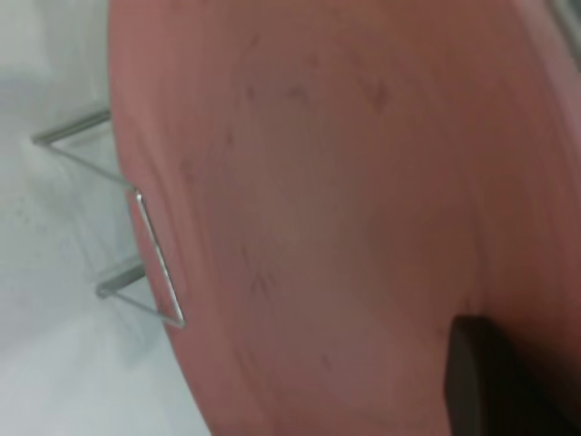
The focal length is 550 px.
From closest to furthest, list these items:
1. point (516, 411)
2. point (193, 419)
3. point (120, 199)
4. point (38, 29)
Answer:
point (516, 411) → point (38, 29) → point (120, 199) → point (193, 419)

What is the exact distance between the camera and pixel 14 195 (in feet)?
0.89

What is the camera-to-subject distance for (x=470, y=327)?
0.387ft

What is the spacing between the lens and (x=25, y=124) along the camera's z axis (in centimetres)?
27.1

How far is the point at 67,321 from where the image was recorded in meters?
0.29

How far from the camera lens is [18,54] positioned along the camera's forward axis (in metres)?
0.27

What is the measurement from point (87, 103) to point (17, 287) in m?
0.10

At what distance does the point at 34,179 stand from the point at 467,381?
240mm

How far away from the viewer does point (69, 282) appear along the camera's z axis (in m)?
0.29

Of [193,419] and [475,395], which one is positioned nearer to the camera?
[475,395]

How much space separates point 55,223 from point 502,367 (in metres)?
0.24

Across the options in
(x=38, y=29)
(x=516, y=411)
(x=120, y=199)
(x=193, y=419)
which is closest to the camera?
(x=516, y=411)

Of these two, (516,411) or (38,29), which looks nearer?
(516,411)

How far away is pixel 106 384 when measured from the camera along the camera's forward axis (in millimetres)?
314

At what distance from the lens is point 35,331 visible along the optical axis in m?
0.29

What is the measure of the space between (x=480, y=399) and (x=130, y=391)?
0.27m

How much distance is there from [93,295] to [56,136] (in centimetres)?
8.7

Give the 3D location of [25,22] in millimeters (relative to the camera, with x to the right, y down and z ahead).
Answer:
(-123, -95, 265)

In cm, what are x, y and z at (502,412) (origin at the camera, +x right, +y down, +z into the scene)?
(3.4, 3.0, 8.8)

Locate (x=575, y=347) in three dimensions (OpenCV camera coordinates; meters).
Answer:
(0.056, 0.024, 0.107)

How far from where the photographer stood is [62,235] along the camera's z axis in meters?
0.29

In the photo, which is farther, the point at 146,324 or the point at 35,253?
the point at 146,324

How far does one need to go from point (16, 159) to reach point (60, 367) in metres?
0.11
